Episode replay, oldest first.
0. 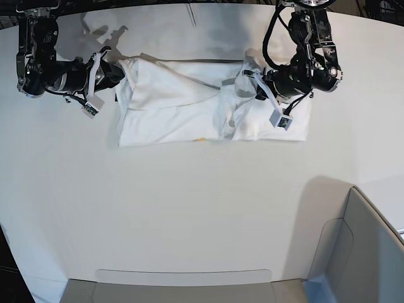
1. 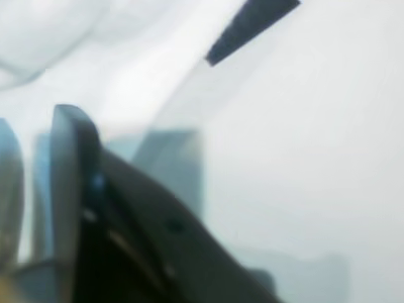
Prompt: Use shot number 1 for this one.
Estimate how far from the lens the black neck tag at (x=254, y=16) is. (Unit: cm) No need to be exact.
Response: Around 12 cm.

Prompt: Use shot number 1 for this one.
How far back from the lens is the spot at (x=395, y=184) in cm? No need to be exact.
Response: 13 cm.

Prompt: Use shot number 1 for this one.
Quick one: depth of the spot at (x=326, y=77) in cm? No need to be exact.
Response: The depth is 12 cm.

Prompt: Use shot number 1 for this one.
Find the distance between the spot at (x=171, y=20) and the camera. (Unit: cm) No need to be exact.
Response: It's 12 cm away.

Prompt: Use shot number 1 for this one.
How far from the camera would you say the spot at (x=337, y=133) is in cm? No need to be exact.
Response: 13 cm, roughly.

